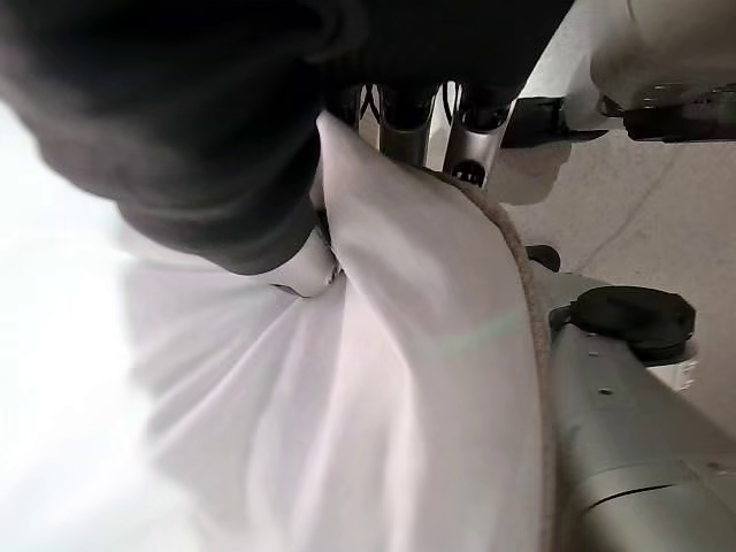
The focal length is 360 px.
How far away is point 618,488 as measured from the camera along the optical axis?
155 millimetres

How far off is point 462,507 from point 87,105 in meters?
0.125

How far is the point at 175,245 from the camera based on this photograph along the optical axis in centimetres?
8.8

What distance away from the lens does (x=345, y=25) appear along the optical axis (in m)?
0.066

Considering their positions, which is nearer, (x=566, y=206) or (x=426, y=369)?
(x=426, y=369)

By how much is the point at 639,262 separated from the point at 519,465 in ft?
2.740

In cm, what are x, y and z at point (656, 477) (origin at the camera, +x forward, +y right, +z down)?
(15.5, 13.1, 7.9)

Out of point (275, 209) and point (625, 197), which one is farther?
point (625, 197)

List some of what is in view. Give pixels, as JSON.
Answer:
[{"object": "duvet", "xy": [391, 381]}]

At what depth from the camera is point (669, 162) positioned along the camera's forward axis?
672mm

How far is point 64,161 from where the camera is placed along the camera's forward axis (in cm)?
6.6

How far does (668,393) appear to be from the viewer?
0.727 feet

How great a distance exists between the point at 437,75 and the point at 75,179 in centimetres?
7.9

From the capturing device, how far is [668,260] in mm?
727

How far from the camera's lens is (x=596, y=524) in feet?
0.492

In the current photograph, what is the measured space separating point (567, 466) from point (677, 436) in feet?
0.187

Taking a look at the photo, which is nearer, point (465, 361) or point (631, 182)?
point (465, 361)

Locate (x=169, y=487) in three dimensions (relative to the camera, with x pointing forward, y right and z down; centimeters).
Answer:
(14.8, -7.3, 7.9)
